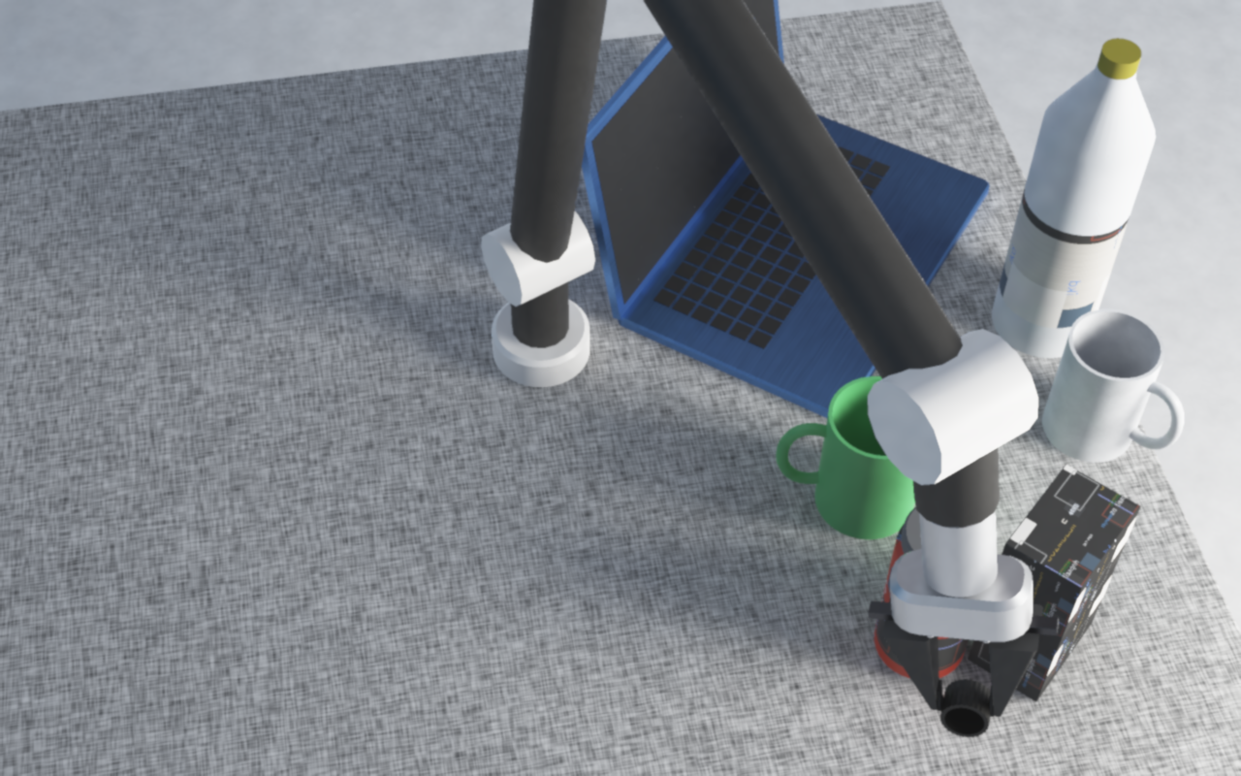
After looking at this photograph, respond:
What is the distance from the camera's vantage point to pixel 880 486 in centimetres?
138.1

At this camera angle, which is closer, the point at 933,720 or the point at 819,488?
the point at 933,720

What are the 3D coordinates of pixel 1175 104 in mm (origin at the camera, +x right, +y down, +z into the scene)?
(904, -462, 2891)

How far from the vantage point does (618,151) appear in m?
1.479

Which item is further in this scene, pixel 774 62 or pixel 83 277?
pixel 83 277

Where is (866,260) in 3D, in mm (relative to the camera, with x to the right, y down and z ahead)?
(138, -71, 995)

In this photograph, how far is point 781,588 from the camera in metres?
1.409

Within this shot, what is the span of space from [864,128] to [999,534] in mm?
484

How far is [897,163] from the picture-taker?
5.561ft

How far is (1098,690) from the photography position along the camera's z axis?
1.355m

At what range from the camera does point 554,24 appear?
1.187 meters

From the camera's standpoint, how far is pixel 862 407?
1429mm

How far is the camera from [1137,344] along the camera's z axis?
146.4 cm

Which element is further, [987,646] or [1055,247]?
[1055,247]

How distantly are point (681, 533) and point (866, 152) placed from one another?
47.2 centimetres

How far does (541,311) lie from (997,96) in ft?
5.336

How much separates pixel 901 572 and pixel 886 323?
18.2cm
